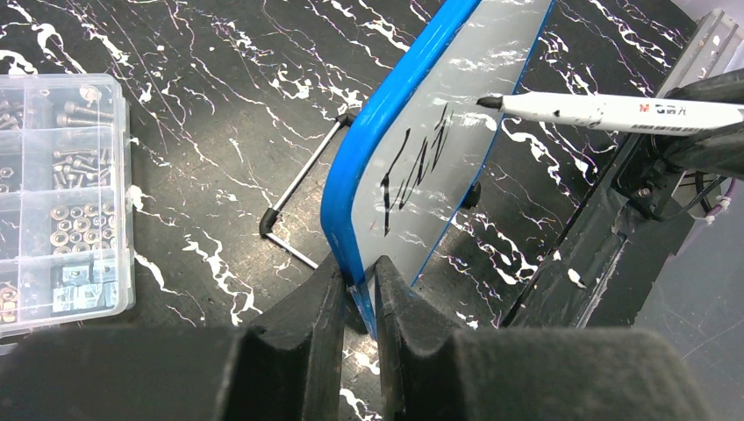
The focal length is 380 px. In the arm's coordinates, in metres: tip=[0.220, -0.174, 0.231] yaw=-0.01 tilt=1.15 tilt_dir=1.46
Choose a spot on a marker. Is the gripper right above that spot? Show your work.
Marker: at (673, 117)
Going straight down, the gripper lands at: (358, 259)
Gap right in the picture ≈ 0.082 m
Gap up in the picture ≈ 0.036 m
Picture right, in the arm's axes = (cos(yaw), sin(yaw)) = (cos(-0.01), sin(-0.01)) = (1.000, -0.010)
Picture up, in the arm's axes = (-sin(yaw), cos(yaw)) = (0.010, 1.000)
Move = gap right × picture right + gap up × picture up = 0.082 × (1.000, -0.010) + 0.036 × (0.010, 1.000) = (0.082, 0.035) m
Target = tip + move = (0.220, -0.174) + (0.082, 0.035) = (0.302, -0.139) m
Distance to move = √(0.082² + 0.035²) = 0.089 m
Lined up (within 0.02 m)? 0.089 ≥ 0.02, so no
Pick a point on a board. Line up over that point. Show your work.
Board: at (414, 148)
Going straight down, the gripper lands at: (358, 259)
Gap right in the picture ≈ 0.005 m
Gap up in the picture ≈ 0.025 m
Picture right, in the arm's axes = (cos(yaw), sin(yaw)) = (cos(-0.01), sin(-0.01)) = (1.000, -0.010)
Picture up, in the arm's axes = (-sin(yaw), cos(yaw)) = (0.010, 1.000)
Move = gap right × picture right + gap up × picture up = 0.005 × (1.000, -0.010) + 0.025 × (0.010, 1.000) = (0.005, 0.025) m
Target = tip + move = (0.220, -0.174) + (0.005, 0.025) = (0.225, -0.149) m
Distance to move = √(0.005² + 0.025²) = 0.025 m
Lined up before moving (within 0.02 m)? 0.025 ≥ 0.02, so no
